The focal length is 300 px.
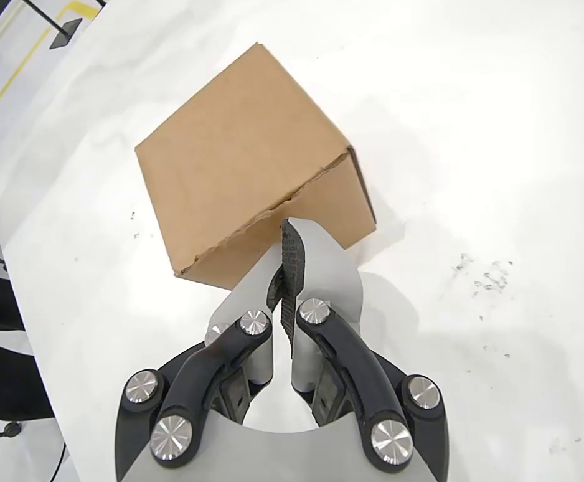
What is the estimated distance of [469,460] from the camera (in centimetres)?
12.6

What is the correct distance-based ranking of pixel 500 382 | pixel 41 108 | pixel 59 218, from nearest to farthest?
pixel 500 382
pixel 59 218
pixel 41 108

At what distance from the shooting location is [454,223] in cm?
15.5

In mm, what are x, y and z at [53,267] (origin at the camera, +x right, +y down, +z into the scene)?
(-225, 26, 281)

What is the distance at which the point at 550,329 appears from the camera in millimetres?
127

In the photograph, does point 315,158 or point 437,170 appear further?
point 437,170

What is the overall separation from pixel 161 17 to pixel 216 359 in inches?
15.96

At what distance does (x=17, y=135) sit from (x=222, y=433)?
53.2 centimetres

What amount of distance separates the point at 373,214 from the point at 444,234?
3.9 cm

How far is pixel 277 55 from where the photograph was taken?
24.1 cm

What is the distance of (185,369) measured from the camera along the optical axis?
2.81 inches

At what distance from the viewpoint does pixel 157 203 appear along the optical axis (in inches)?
5.21

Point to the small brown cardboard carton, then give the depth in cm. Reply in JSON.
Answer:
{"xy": [243, 175], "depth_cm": 11.8}

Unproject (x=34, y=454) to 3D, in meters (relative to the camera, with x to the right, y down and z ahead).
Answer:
(-0.985, 0.817, 1.103)

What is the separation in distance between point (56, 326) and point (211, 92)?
0.816ft

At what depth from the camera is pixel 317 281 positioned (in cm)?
9.5

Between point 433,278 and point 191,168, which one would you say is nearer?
point 191,168

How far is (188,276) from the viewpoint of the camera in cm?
12.3
